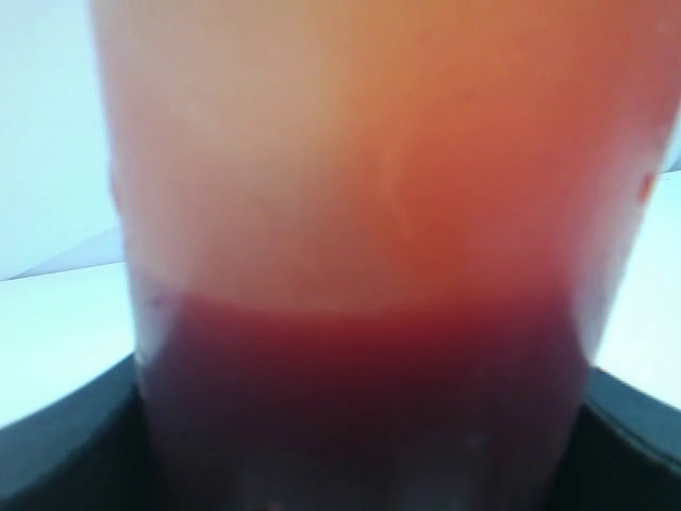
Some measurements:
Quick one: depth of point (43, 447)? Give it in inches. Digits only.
2.5
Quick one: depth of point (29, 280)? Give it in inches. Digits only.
14.7
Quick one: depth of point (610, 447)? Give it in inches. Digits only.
2.8
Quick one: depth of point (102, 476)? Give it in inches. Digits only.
2.8
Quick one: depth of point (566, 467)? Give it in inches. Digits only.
3.2
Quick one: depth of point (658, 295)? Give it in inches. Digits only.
14.9
